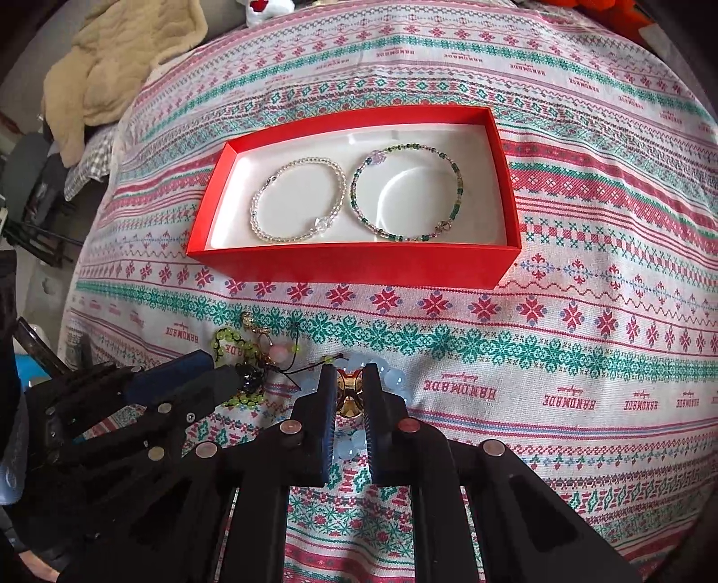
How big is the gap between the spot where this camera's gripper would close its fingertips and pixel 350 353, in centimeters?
3.6

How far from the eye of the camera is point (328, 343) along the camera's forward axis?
0.549 feet

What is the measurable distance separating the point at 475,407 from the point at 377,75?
287 mm

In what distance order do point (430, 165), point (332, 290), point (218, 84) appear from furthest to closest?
point (218, 84)
point (332, 290)
point (430, 165)

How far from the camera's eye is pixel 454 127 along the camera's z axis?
0.437 feet

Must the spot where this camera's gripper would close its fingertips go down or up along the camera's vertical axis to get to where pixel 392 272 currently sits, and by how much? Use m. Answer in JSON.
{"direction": "up", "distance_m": 0.053}

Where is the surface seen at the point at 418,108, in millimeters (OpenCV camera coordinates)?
(40, -114, 129)

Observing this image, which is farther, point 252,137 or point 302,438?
point 252,137

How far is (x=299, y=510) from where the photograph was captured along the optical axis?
0.140m

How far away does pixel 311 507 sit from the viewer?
0.454 feet

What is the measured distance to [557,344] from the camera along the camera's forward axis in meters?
0.128

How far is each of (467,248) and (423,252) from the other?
19mm

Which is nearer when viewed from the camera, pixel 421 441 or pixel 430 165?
pixel 421 441

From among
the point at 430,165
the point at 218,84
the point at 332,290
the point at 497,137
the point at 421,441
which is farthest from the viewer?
the point at 218,84

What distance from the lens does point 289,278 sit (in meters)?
0.180

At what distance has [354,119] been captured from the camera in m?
0.145

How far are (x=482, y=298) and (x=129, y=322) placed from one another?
0.320 meters

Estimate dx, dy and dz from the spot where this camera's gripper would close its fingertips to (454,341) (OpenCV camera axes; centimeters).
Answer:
(5.5, -1.6, 1.2)

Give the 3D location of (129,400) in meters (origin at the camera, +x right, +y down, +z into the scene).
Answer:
(-0.131, 0.057, 0.116)

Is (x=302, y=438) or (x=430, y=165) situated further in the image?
(x=430, y=165)

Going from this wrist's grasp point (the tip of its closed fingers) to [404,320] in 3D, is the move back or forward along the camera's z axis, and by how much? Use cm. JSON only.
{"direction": "forward", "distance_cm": 2.5}

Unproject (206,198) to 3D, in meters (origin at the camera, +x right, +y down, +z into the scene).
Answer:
(-0.098, -0.071, 0.159)

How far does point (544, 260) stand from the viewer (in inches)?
5.68

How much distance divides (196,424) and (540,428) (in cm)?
24.1

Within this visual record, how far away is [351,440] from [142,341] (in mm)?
217

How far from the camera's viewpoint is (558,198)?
0.481ft

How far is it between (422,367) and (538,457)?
97 millimetres
